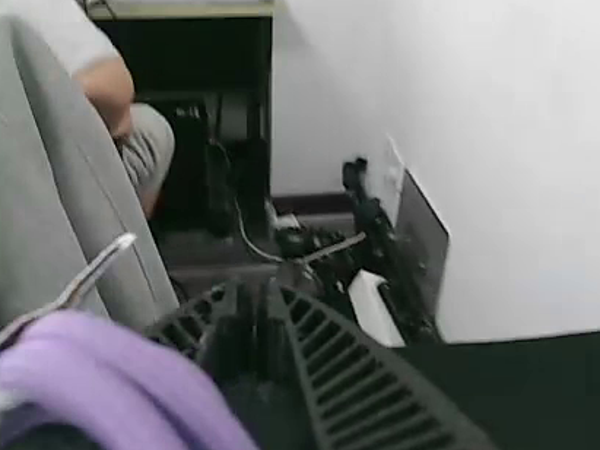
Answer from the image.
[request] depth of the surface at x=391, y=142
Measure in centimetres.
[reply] 170 cm
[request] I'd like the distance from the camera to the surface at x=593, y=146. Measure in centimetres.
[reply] 89 cm
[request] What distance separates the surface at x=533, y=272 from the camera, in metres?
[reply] 1.08 m
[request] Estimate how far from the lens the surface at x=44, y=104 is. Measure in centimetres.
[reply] 63 cm
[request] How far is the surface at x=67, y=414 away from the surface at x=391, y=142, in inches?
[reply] 65 in
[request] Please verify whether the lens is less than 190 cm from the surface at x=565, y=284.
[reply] yes
